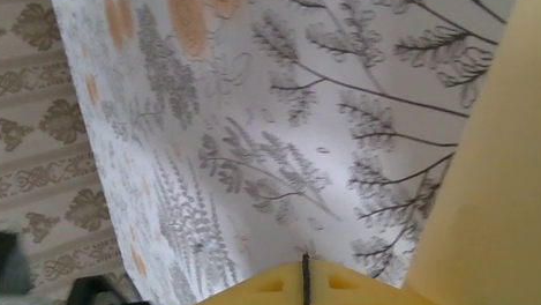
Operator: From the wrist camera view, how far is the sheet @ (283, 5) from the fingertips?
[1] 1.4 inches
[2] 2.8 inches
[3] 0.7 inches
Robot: [2]
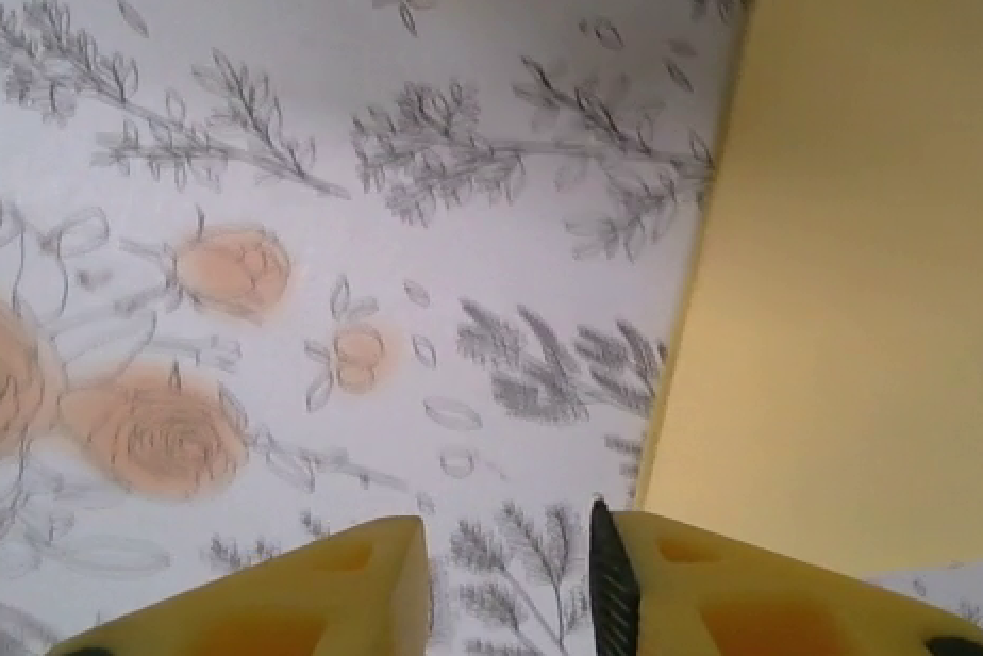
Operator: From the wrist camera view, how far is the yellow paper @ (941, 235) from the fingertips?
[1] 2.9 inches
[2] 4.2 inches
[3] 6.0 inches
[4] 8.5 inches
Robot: [2]
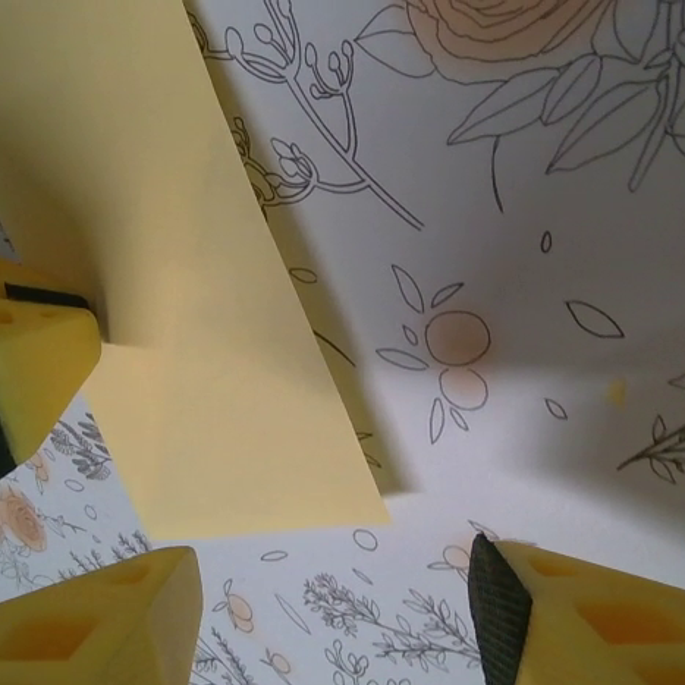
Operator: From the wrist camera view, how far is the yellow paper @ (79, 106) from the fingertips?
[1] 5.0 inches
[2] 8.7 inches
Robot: [1]
